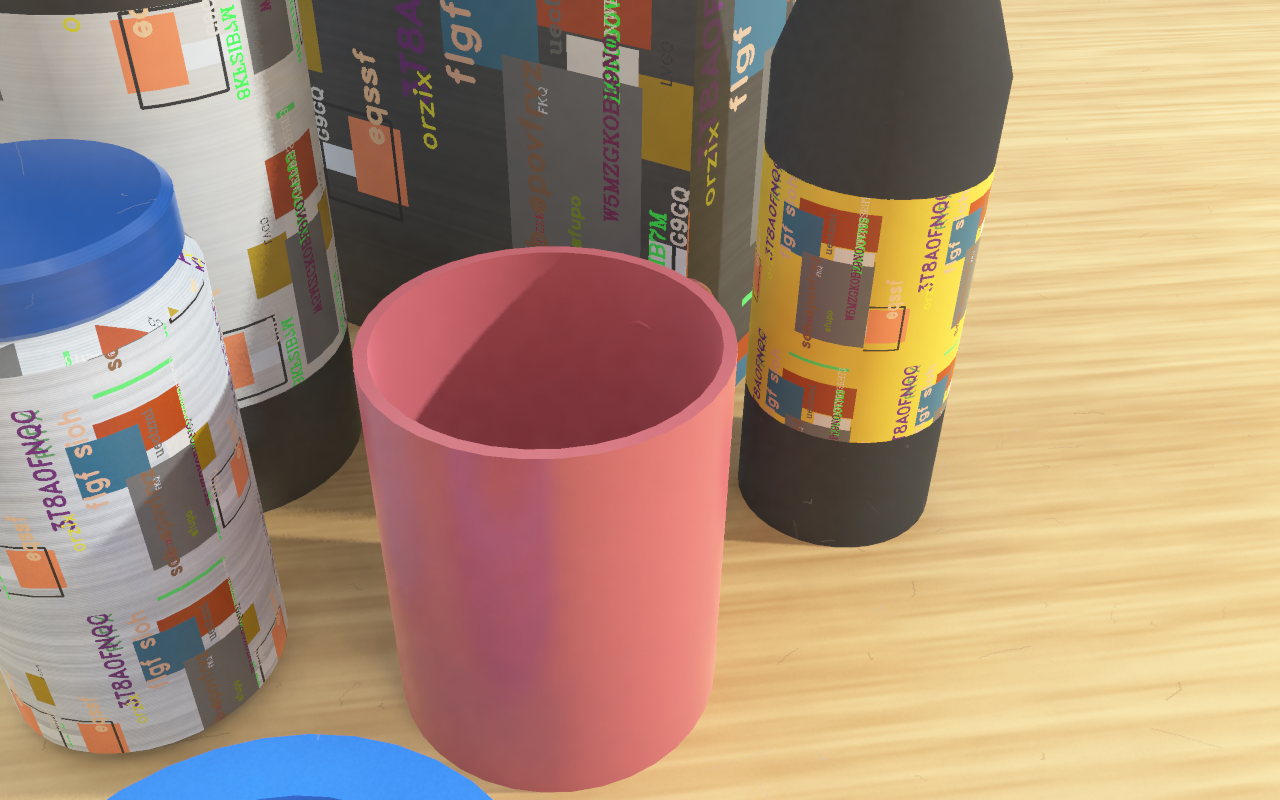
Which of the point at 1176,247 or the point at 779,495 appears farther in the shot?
the point at 1176,247

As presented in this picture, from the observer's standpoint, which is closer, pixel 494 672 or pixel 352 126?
pixel 494 672

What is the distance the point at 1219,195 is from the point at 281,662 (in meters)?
0.46

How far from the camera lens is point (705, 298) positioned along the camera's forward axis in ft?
0.90

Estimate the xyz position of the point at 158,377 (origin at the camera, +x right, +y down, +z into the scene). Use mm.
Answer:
(-98, -5, 242)

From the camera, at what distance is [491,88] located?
358 mm

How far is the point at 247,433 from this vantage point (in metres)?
0.35

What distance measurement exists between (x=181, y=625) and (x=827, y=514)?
0.586 ft

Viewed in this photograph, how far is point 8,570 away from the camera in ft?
0.83

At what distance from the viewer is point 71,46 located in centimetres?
27.5

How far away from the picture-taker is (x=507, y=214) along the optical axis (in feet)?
1.25

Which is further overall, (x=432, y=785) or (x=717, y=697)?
(x=717, y=697)

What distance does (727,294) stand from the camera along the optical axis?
1.276ft

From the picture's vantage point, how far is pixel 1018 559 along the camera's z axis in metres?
0.35

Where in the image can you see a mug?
[551,547]

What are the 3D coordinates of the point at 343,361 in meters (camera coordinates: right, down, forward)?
(-0.093, -0.012, 0.375)

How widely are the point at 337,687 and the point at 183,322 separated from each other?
11.4 cm

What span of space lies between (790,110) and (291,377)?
0.16 metres
